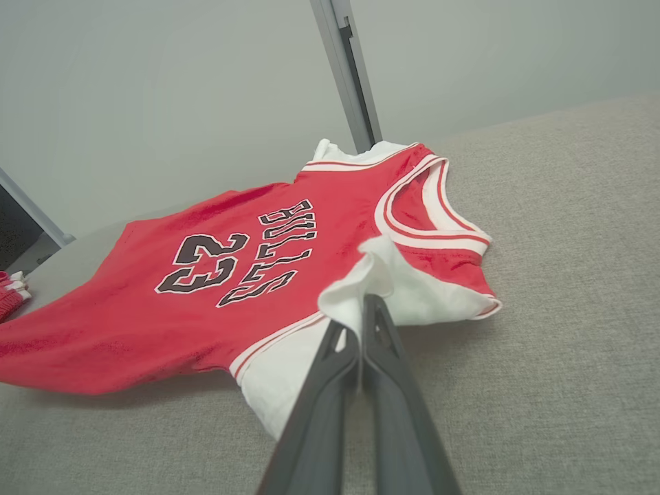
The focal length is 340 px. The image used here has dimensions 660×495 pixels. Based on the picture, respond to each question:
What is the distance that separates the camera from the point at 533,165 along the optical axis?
31.5 cm

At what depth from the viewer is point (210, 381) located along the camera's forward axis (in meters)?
0.239

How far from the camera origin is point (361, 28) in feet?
2.203

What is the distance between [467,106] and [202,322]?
69.3 centimetres

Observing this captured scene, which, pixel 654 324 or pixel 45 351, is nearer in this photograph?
pixel 654 324

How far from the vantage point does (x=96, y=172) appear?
96.9 centimetres

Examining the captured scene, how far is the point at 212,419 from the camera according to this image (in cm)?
21.6

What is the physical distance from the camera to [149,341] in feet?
0.828

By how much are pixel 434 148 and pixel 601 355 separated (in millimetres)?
320

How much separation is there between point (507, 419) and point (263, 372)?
123mm

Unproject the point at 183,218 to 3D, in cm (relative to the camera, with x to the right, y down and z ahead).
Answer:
(-18.0, -3.4, 43.7)

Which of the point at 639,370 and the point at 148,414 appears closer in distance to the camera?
the point at 639,370

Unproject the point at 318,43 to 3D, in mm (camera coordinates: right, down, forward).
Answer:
(-22, -401, 703)

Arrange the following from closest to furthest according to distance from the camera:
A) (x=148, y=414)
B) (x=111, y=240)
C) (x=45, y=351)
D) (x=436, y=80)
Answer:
(x=148, y=414)
(x=45, y=351)
(x=111, y=240)
(x=436, y=80)

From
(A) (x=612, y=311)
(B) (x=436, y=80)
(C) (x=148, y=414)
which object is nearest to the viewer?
(A) (x=612, y=311)

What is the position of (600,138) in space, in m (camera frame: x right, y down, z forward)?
(0.265, -0.108, 0.320)

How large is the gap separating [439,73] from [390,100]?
0.108 meters

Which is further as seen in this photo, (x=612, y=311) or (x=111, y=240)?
(x=111, y=240)

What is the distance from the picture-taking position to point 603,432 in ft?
0.456

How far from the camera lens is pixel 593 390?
15.3 centimetres

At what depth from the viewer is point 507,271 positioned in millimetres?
223

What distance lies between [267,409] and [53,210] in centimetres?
124.3

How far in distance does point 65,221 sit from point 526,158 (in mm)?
1271
